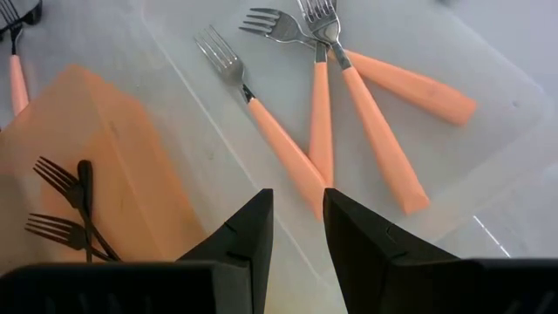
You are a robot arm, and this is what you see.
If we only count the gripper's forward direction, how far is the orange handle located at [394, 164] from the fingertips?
Approx. 0.088 m
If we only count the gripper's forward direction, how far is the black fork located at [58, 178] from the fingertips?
Approx. 0.184 m
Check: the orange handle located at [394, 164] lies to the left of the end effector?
No
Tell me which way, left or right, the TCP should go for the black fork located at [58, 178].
Left
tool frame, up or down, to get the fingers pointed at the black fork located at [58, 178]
Down
